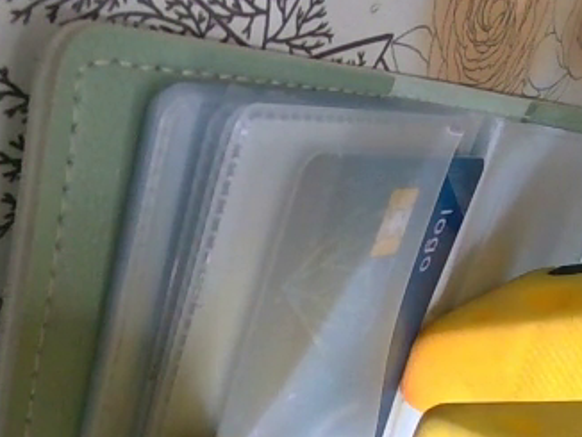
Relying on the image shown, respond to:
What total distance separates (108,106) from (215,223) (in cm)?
1.8

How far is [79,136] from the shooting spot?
0.067 metres

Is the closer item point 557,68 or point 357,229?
point 357,229

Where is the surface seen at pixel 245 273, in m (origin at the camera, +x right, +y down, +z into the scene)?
(-0.006, 0.007, 0.084)

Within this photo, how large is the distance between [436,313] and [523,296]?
0.058 ft

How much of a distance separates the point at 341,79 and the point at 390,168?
0.56 inches

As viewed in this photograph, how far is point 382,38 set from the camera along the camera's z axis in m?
0.104

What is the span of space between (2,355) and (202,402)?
0.027 meters

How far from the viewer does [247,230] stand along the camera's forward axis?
81 mm

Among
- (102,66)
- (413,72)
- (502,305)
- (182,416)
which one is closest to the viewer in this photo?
(102,66)

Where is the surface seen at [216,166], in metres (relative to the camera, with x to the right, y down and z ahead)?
(-0.008, -0.006, 0.075)

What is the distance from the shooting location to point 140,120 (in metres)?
0.072

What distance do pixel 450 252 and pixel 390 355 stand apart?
2.2cm

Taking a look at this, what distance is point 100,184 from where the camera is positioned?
0.232 feet

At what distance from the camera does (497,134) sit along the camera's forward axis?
12.8 cm

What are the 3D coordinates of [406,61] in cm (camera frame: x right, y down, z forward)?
(1.7, -2.4, 11.0)

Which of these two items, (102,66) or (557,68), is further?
(557,68)

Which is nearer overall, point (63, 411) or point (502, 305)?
point (63, 411)

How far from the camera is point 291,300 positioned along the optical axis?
0.094 metres

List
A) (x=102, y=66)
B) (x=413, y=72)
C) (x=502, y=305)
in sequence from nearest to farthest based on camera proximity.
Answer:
(x=102, y=66) < (x=413, y=72) < (x=502, y=305)

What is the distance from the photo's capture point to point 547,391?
0.439ft

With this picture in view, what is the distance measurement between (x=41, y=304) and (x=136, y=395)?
0.018m

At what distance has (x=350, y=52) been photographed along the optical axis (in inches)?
3.94
